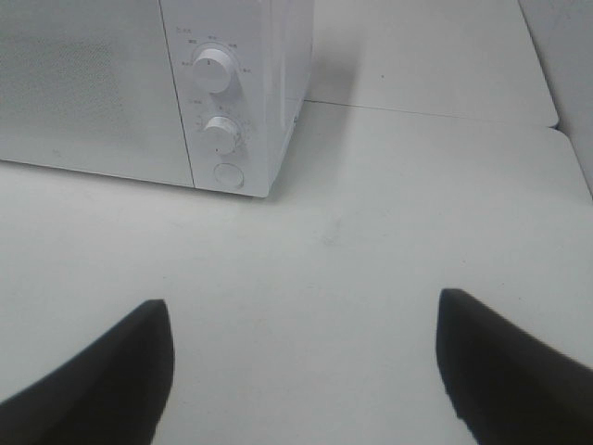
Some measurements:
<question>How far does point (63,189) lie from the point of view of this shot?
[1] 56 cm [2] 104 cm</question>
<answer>1</answer>
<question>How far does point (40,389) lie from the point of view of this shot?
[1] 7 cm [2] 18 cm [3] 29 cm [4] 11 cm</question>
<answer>1</answer>
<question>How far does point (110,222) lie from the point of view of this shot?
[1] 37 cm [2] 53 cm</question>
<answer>2</answer>
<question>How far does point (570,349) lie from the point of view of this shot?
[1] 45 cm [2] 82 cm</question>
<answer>1</answer>
